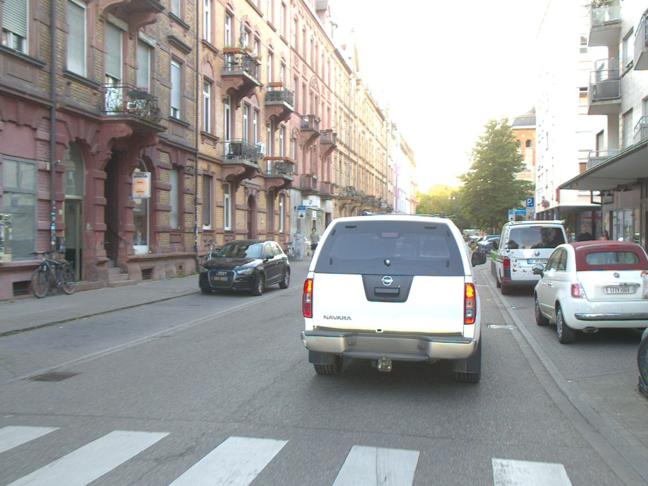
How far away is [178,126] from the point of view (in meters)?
24.3

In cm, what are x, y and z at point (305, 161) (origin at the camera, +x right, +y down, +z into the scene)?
(-122, -506, 4432)

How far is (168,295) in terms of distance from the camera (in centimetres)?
1704

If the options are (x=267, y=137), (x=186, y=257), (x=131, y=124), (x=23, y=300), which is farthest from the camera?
(x=267, y=137)

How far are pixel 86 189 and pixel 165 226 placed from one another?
465 cm

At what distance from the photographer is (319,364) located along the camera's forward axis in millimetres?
7243

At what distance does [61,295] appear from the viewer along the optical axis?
16306 millimetres

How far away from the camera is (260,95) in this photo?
3419cm

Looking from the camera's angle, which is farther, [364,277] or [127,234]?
[127,234]

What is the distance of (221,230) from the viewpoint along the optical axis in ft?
93.9

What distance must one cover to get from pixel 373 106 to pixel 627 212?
5319 centimetres

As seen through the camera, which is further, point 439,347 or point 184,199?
point 184,199

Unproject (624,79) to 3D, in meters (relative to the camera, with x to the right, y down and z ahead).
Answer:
(11.41, -5.91, 25.94)

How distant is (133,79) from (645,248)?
15.6 m

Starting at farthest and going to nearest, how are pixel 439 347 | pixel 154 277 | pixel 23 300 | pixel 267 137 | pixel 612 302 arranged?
pixel 267 137 → pixel 154 277 → pixel 23 300 → pixel 612 302 → pixel 439 347

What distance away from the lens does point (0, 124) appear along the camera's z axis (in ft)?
48.6

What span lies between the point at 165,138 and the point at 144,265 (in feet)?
13.7

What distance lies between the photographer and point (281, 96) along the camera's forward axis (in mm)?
34970

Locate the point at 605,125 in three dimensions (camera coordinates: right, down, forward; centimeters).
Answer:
(1205, -478, 2921)

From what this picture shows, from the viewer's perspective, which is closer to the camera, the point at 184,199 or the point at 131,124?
the point at 131,124

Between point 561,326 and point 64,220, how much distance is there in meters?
12.3

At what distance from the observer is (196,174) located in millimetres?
25947

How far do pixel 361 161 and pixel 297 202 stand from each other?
97.2 ft
